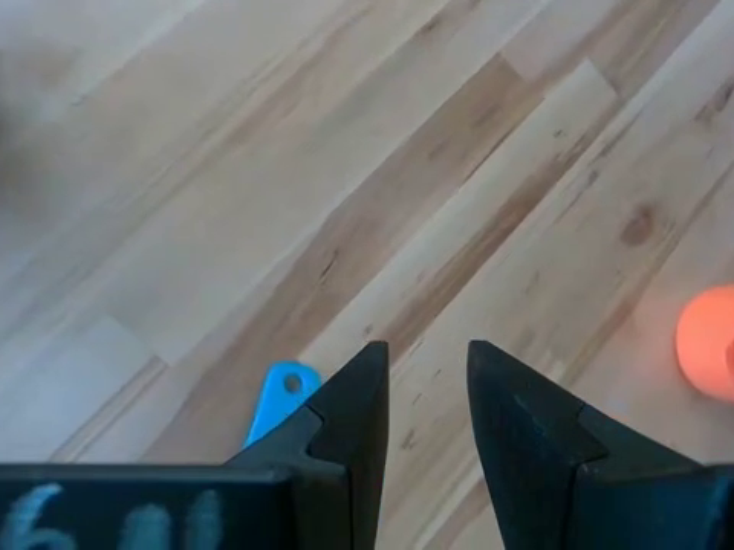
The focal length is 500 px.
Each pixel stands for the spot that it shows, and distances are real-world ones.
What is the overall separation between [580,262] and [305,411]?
0.961 feet

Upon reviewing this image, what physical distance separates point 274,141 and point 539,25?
19.6cm

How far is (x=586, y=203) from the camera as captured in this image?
1.069 feet

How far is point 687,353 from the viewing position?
31.5 centimetres

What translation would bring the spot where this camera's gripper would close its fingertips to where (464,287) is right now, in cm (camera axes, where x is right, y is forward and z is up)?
(4.5, 19.5, 1.2)

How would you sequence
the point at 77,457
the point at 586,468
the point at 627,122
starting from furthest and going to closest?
the point at 627,122 → the point at 77,457 → the point at 586,468

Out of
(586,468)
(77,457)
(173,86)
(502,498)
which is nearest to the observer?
(586,468)

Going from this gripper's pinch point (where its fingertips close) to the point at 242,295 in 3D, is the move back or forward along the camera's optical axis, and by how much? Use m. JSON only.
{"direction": "forward", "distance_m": 0.168}

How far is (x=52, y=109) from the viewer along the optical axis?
26.4 cm

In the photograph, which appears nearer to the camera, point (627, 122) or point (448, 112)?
point (448, 112)

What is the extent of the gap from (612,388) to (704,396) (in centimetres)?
7.6

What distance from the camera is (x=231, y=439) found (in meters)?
0.271

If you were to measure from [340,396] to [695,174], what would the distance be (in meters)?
0.373

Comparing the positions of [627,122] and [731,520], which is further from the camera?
[627,122]

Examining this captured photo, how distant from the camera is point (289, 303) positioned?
0.926ft

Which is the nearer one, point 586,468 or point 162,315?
point 586,468

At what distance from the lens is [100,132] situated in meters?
0.268

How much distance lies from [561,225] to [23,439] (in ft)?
1.077

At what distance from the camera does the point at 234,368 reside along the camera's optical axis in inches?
10.78

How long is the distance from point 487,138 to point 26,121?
0.258 m

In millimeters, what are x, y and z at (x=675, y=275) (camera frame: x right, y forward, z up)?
(217, 336, 0)

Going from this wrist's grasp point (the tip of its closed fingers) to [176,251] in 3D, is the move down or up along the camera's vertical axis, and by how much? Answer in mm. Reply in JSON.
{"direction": "up", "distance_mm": 33}

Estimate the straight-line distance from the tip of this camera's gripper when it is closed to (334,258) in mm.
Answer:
186

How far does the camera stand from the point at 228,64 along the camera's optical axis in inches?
11.20

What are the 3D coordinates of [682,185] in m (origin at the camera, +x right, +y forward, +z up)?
(0.226, 0.343, 0.064)

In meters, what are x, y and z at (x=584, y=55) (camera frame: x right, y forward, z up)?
(0.150, 0.334, 0.151)

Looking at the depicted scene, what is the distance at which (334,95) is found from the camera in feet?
0.970
